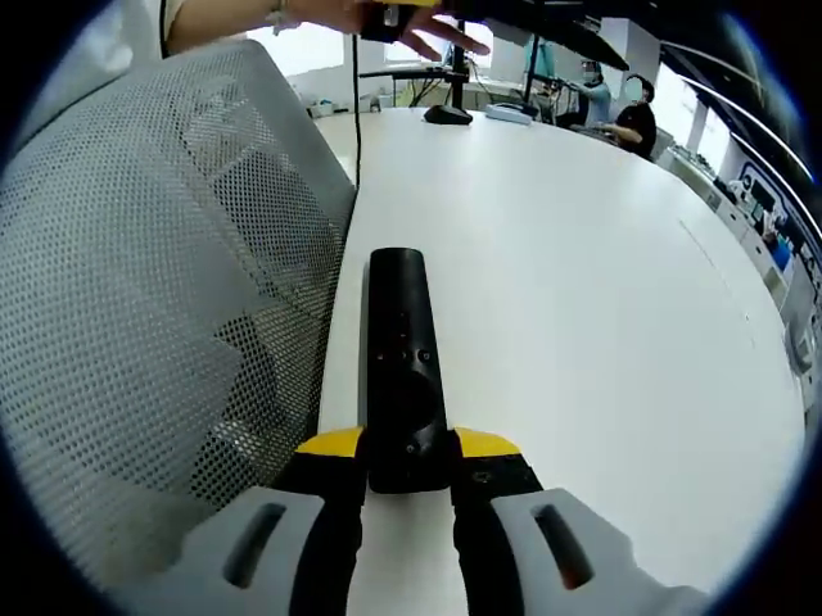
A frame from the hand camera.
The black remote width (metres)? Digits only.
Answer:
0.036
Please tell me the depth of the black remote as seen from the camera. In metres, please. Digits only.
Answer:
0.114
